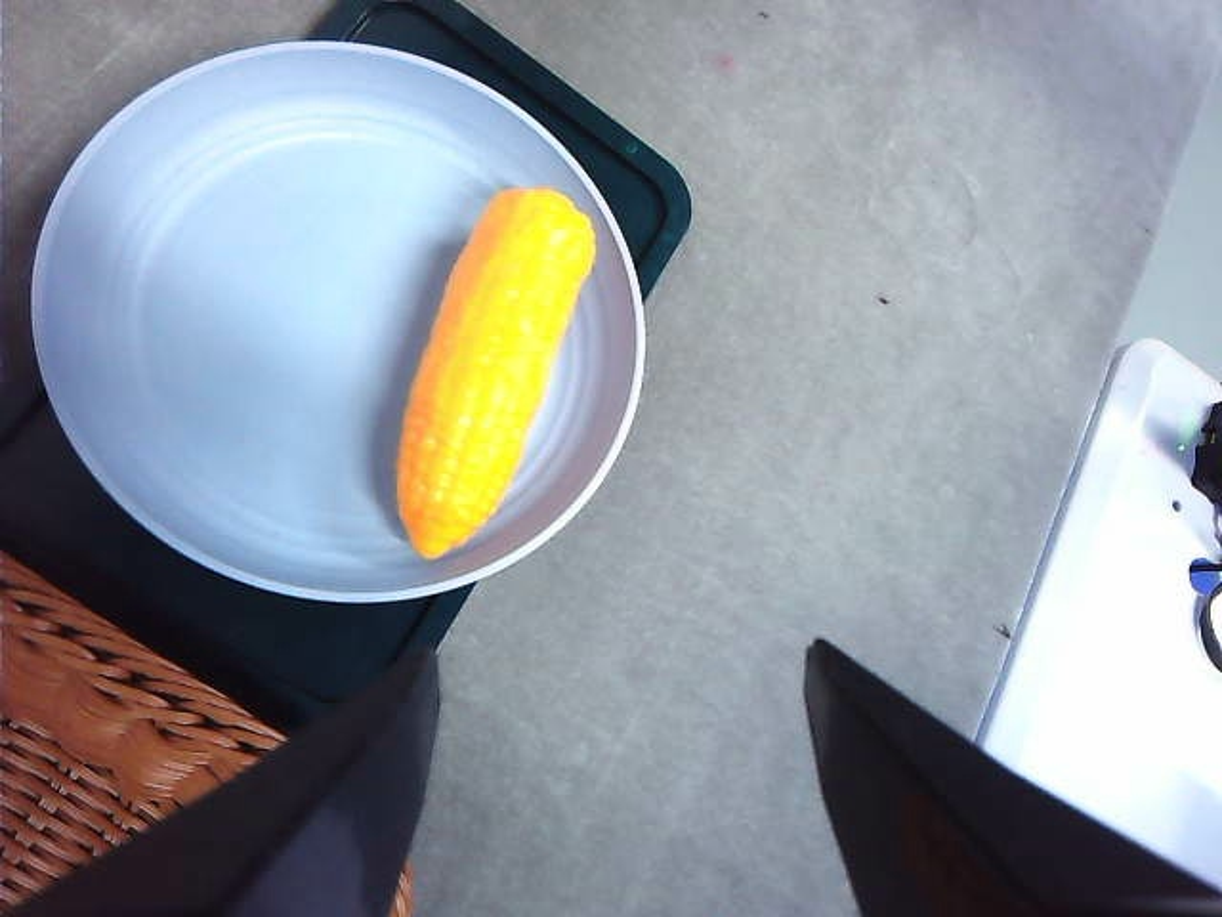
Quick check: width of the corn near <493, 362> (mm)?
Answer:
44 millimeters
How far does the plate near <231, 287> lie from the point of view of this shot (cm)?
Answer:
31.8 centimeters
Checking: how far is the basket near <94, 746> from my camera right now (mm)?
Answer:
257 millimeters
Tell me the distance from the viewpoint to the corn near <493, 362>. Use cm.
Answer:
29.6 centimeters
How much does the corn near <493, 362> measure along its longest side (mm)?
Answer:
137 millimeters
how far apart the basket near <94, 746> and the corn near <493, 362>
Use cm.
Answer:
16.7 centimeters
